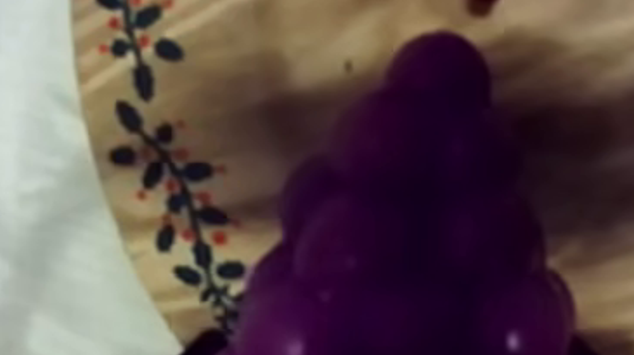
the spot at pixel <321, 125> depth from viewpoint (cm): 15.8
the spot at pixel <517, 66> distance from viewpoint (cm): 14.3
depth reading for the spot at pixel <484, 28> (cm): 14.3
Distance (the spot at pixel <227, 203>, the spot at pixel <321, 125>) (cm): 3.1
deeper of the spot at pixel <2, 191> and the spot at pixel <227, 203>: spot at pixel <2, 191>
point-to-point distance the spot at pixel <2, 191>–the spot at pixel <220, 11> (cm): 10.3
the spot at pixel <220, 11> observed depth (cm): 15.7
